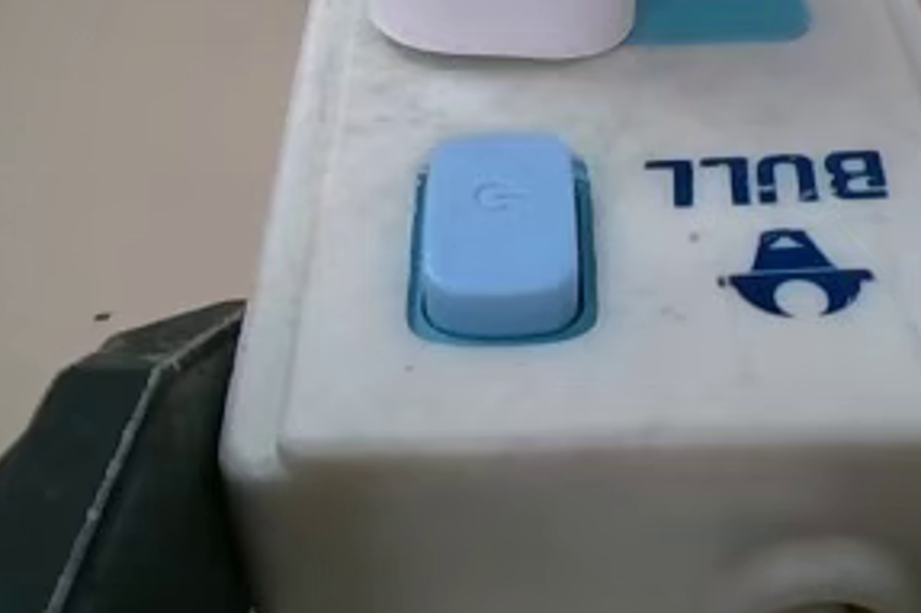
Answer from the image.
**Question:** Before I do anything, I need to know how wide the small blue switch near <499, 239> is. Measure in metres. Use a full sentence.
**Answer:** For the small blue switch near <499, 239>, the width is 0.011m.

